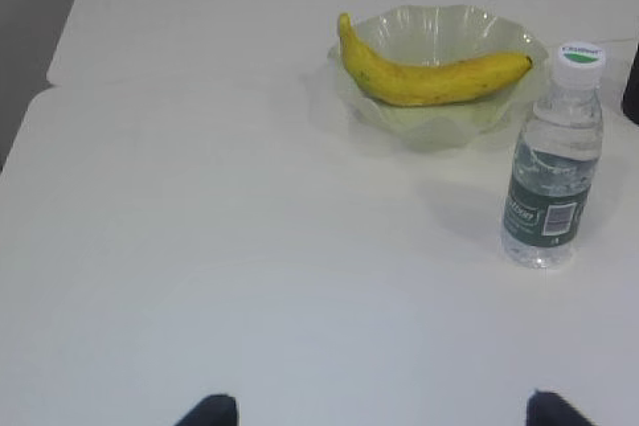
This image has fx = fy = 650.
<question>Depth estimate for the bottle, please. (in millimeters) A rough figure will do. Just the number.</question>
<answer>457</answer>
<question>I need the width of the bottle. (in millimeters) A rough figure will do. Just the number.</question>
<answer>58</answer>
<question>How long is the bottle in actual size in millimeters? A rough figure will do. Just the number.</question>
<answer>178</answer>
